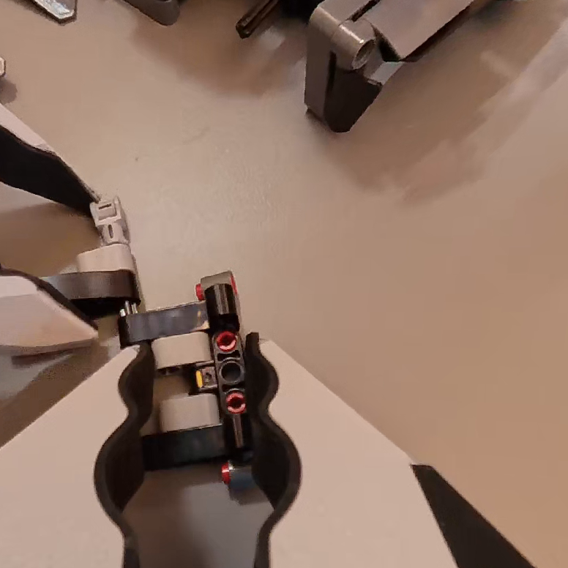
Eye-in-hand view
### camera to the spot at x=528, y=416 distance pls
15.0cm

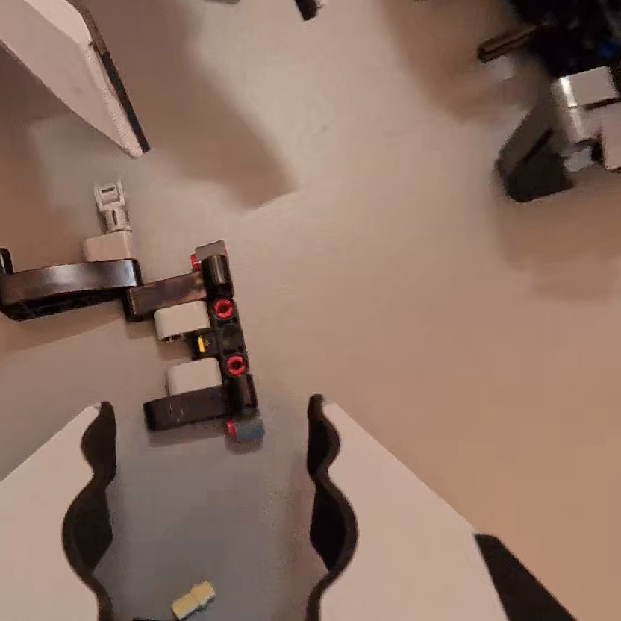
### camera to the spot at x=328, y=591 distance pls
7.7cm

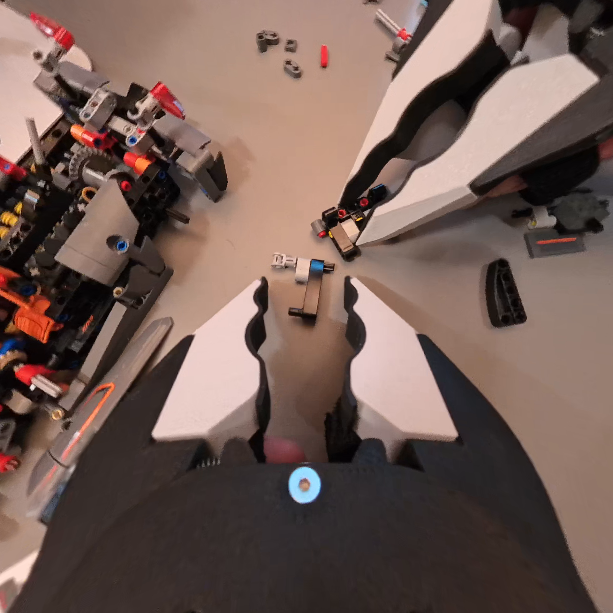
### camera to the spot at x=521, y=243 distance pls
16.2cm

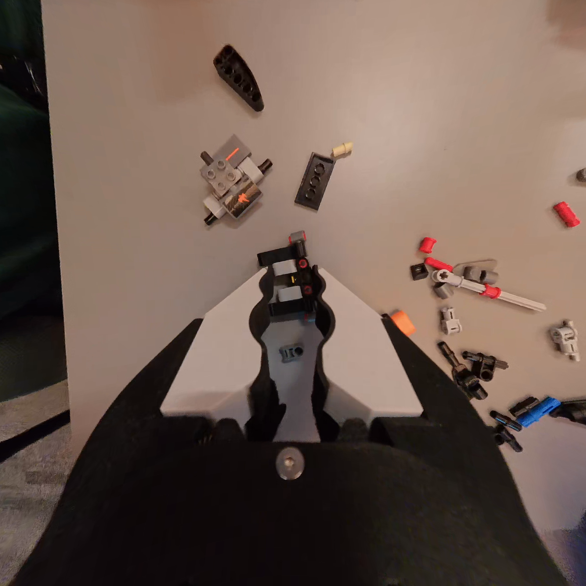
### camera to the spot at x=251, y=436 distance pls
16.4cm

